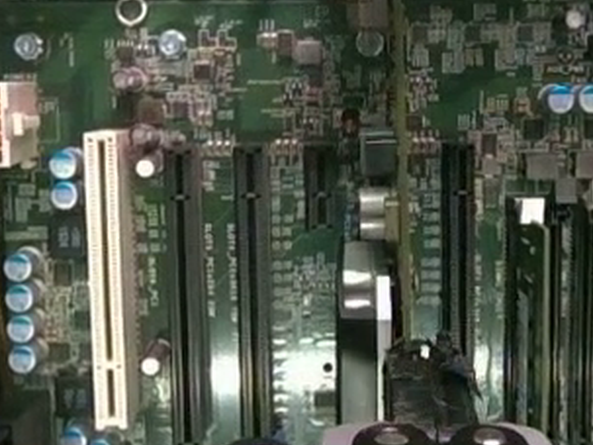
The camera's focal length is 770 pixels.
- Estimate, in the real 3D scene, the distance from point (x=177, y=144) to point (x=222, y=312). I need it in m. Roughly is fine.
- 0.05 m
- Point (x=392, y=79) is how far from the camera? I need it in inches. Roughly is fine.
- 9 in
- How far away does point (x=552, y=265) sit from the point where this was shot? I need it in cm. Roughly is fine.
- 23 cm
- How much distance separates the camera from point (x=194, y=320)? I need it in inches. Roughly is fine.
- 10 in
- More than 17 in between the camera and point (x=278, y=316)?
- no
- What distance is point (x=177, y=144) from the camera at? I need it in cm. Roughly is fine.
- 23 cm
